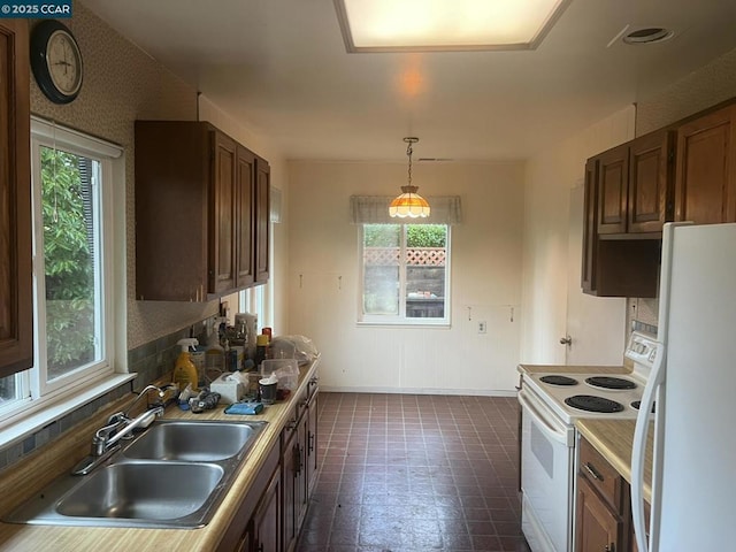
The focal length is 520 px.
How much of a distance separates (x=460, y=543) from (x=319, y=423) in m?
1.99

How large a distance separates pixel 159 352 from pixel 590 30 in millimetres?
2341

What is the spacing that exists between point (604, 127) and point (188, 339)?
2.97 metres

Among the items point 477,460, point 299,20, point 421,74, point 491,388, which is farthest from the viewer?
point 491,388

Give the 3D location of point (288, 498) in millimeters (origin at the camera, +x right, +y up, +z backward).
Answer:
(-365, -1016, -2385)

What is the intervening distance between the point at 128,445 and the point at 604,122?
3384 millimetres

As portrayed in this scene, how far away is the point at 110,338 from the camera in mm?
2193

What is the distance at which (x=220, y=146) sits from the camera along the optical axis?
7.80 feet

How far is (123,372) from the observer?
222 centimetres

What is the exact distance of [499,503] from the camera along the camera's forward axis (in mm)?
3223

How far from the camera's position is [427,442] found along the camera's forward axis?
4.20 m

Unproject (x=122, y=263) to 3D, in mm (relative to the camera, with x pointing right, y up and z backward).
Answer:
(-1046, 51, -2225)

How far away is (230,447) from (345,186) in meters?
3.72

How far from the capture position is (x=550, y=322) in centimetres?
448

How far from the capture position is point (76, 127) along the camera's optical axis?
186 cm

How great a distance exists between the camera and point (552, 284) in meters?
4.43

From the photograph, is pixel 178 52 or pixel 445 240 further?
pixel 445 240

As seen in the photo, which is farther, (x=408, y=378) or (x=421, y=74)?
(x=408, y=378)

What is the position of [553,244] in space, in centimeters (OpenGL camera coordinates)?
(157, 27, -441)

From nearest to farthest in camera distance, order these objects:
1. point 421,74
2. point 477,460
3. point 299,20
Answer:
point 299,20
point 421,74
point 477,460

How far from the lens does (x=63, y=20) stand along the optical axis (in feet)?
5.78

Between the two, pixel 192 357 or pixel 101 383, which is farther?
pixel 192 357

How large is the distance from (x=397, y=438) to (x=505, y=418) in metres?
1.16
